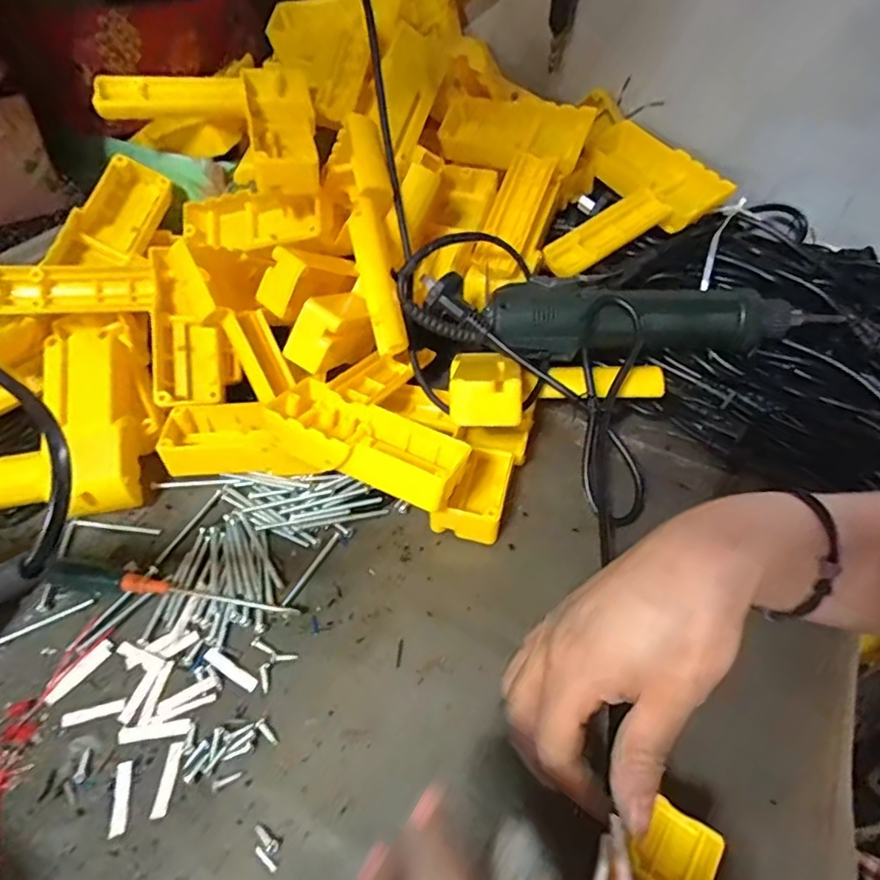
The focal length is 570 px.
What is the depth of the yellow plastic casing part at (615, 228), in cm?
42.4
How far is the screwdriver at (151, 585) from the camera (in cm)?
31.7
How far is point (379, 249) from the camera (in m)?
0.361
